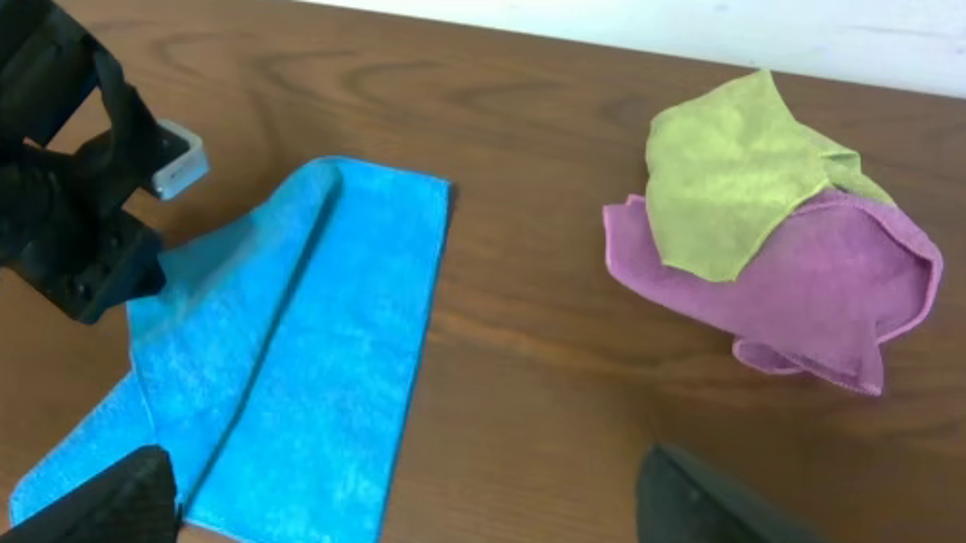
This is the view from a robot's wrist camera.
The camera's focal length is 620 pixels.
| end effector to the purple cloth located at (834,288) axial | 28.6 centimetres |
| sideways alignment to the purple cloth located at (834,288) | right: 28.1 centimetres |
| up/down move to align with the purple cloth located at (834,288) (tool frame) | down: 10.9 centimetres |
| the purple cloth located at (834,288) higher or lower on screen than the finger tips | higher |
